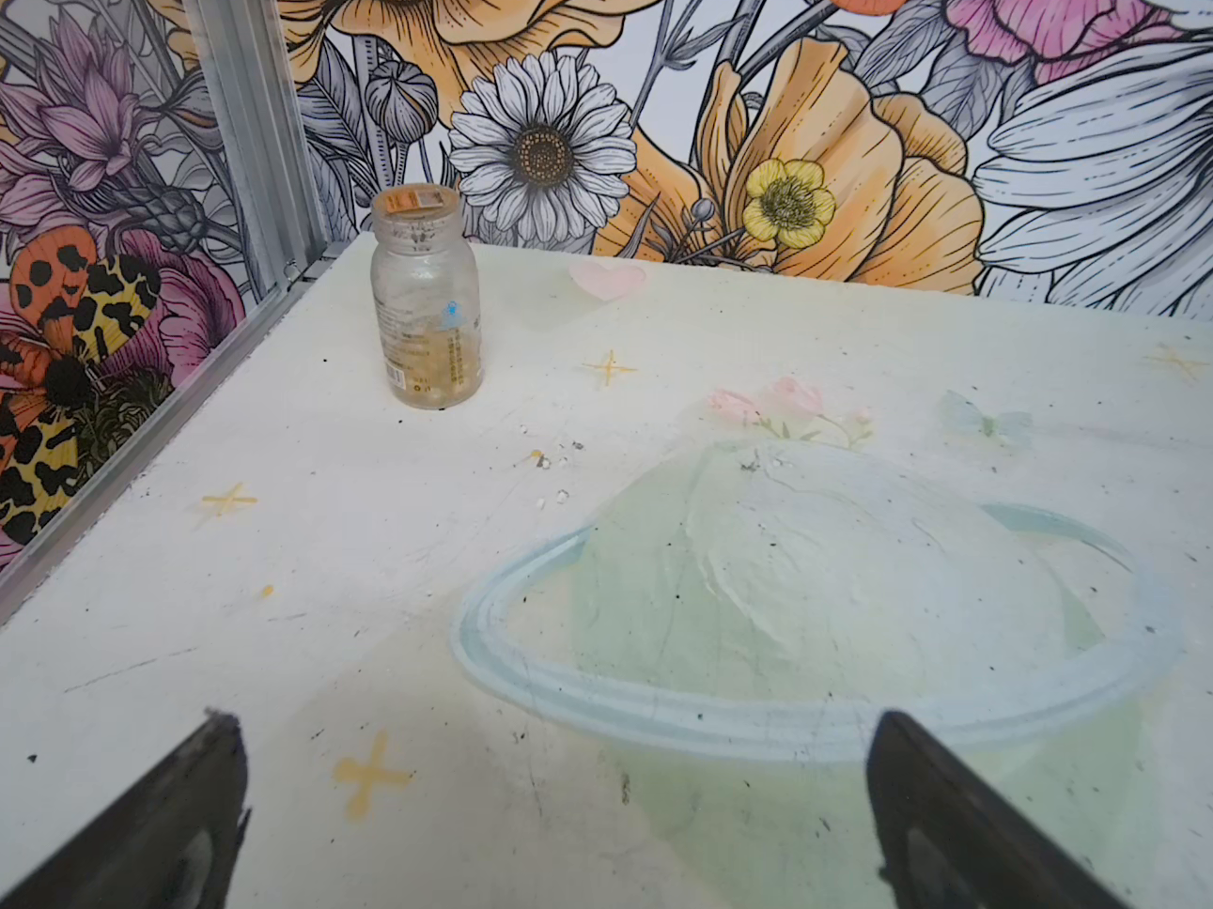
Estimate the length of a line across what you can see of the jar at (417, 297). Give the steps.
Physical span ≈ 4.7 cm
Edges: (375, 303), (478, 289)
Apparent span = √((478 - 375)² + (303 - 289)²) = 104 px
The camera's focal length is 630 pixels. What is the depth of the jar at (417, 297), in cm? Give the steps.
Depth = focal length × physical span / apparent span = 630 × 4.7 / 104 = 28.5 cm
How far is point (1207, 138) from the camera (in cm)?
35.3
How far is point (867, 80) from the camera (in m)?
0.364
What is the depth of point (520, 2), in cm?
36.9
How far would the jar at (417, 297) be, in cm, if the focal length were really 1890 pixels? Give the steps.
Depth = focal length × physical span / apparent span = 1890 × 4.7 / 104 = 85.4 cm
